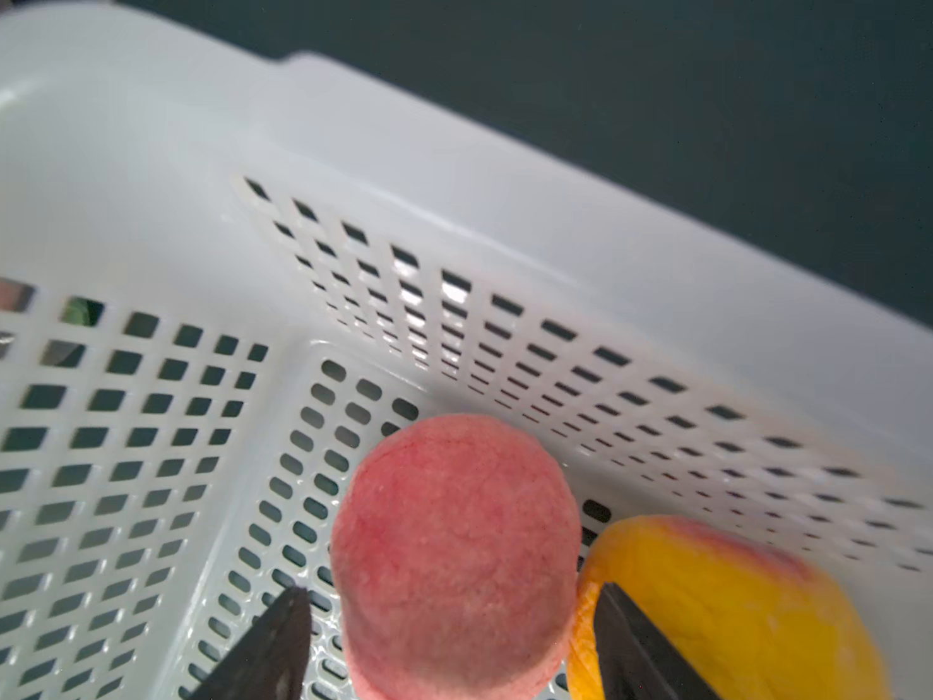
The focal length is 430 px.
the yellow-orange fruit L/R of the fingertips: right
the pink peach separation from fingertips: 13mm
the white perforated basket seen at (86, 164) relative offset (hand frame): 70mm to the left, 84mm up and 26mm forward
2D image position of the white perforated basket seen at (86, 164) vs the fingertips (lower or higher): higher
